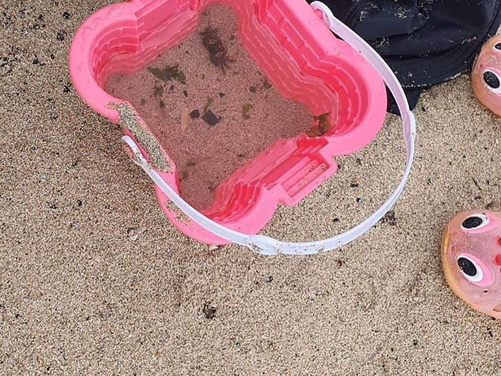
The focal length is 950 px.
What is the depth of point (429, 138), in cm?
63.7
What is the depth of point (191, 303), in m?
0.601
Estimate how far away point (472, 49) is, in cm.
63.9
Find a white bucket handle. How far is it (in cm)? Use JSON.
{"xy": [336, 239], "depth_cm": 51.1}
